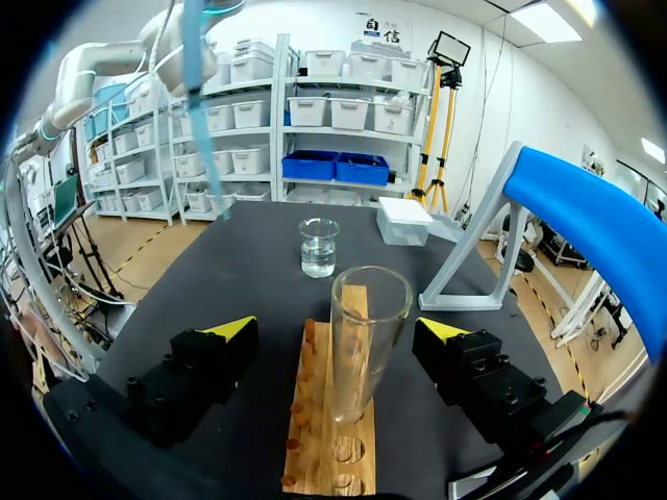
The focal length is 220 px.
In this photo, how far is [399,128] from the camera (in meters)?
1.458

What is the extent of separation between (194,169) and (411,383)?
89.34 inches

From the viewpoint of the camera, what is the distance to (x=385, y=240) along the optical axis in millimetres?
478

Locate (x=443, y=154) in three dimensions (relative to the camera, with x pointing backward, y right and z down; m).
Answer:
(-1.671, 0.931, -0.783)

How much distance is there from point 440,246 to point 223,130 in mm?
1914

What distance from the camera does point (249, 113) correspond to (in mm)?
1487

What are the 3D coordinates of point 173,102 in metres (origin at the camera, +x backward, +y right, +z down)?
(-1.334, -1.585, -1.358)

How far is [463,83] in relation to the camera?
1.584m

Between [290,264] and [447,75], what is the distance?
197.7cm

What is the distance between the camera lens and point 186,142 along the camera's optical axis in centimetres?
198.9

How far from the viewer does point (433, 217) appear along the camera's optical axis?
1.935 ft

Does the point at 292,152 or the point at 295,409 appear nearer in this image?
the point at 295,409

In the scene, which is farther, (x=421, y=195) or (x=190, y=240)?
(x=190, y=240)

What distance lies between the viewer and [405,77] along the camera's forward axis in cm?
127.1

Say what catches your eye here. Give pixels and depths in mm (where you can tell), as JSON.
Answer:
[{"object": "tube", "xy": [365, 333]}, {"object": "wooden test-tube rack", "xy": [325, 418], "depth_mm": 161}, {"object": "clear glass beaker", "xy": [318, 247]}]

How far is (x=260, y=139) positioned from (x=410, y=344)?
2.308 meters

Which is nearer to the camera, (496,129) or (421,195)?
(421,195)

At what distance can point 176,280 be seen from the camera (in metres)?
0.320
